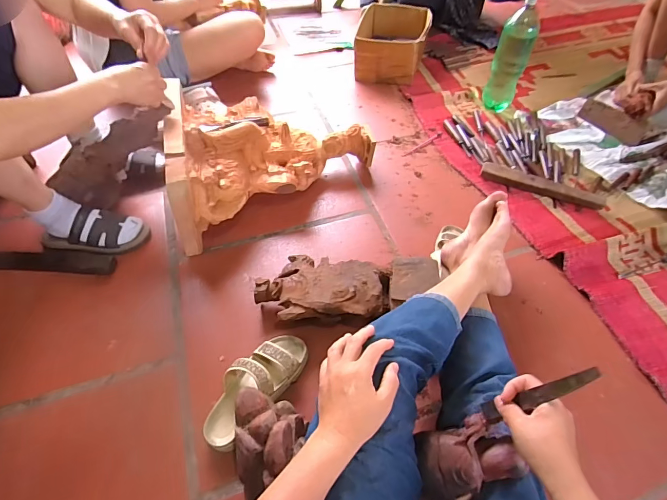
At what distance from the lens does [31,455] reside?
0.66 m

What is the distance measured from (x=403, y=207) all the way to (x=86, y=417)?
2.699 feet

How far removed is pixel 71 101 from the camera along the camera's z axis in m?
0.64

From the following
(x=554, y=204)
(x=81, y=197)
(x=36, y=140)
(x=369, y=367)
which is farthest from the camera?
(x=554, y=204)

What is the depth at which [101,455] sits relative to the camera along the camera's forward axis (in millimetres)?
668

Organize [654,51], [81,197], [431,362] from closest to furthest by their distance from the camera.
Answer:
[431,362]
[81,197]
[654,51]

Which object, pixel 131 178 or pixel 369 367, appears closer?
pixel 369 367

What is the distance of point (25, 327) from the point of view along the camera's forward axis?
2.627 feet

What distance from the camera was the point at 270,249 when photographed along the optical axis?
94.0 cm

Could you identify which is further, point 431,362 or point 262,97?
point 262,97

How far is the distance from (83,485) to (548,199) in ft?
3.88

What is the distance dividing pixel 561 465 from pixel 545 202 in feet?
2.65

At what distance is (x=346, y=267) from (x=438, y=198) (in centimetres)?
39.3

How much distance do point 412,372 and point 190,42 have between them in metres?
1.26

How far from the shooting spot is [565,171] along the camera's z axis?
1.08 metres

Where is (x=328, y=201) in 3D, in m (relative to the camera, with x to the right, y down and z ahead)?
(-0.010, -0.132, 1.031)

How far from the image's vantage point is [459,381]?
625mm

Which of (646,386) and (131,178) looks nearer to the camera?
(646,386)

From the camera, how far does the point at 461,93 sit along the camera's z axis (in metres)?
1.32

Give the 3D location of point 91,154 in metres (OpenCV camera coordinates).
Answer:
(-0.547, -0.217, 0.887)

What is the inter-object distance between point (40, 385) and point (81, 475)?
0.20 m

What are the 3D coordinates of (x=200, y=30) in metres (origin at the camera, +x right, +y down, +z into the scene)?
(-0.424, -0.706, 1.239)

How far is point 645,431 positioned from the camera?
65.2 centimetres
